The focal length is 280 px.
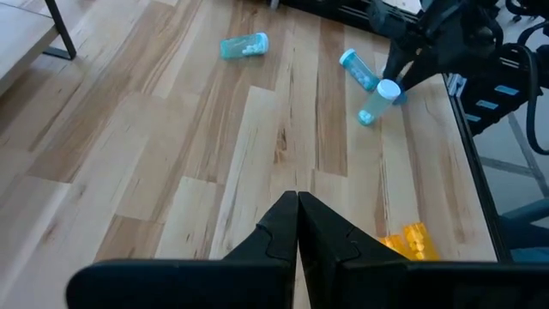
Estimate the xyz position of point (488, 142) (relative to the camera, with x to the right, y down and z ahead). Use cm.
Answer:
(138.1, -9.0, 179.0)

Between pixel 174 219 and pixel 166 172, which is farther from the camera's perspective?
pixel 166 172

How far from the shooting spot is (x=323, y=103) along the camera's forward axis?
0.369 m

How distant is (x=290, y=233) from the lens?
71 millimetres

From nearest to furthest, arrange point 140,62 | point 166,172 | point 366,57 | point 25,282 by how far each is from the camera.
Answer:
point 25,282 → point 166,172 → point 140,62 → point 366,57

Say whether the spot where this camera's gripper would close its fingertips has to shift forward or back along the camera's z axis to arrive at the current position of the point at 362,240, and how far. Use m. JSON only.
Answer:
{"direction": "back", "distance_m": 0.042}

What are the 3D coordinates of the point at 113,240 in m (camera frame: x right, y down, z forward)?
(-0.135, 0.069, 0.228)

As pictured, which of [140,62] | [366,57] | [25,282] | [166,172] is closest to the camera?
[25,282]

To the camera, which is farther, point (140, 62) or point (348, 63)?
point (348, 63)

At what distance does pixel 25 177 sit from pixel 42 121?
0.194 feet

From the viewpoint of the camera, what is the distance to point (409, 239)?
0.925 feet

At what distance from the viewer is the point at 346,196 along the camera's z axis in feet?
0.998

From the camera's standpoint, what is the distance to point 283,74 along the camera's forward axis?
0.378 m

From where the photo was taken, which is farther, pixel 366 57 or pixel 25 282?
pixel 366 57

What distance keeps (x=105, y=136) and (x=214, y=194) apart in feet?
0.402

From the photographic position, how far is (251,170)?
29.3cm

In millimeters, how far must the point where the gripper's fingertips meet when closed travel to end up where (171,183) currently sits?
190

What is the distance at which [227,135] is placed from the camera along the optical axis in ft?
1.008

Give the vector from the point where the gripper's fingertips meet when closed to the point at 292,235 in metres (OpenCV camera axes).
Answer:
(-0.006, 0.001, -0.039)

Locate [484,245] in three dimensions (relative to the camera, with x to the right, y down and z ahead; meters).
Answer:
(0.239, 0.102, 0.315)

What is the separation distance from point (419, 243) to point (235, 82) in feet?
0.903

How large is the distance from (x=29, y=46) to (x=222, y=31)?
220mm

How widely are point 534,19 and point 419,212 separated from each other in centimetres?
27.6

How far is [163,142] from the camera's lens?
0.932 ft

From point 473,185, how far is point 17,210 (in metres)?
0.485

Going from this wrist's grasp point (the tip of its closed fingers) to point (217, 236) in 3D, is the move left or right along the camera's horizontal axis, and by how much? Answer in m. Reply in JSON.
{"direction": "left", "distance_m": 0.063}

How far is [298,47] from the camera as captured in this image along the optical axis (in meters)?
0.416
